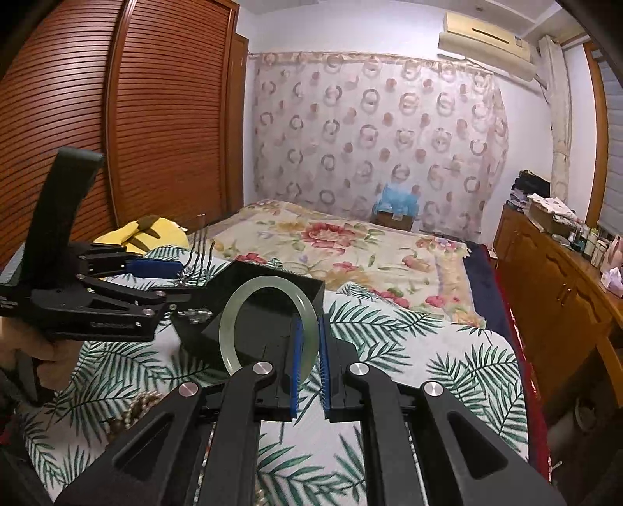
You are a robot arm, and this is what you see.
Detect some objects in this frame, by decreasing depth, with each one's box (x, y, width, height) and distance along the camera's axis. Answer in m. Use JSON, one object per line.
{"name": "patterned curtain", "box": [254, 53, 254, 187], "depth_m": 1.837}
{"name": "cardboard box", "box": [373, 211, 41, 20], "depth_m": 1.784}
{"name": "floral blanket", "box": [209, 201, 277, 127], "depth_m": 0.957}
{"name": "yellow plush toy", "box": [95, 216, 94, 38], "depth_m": 0.632}
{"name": "black open box", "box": [165, 261, 160, 110], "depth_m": 0.300}

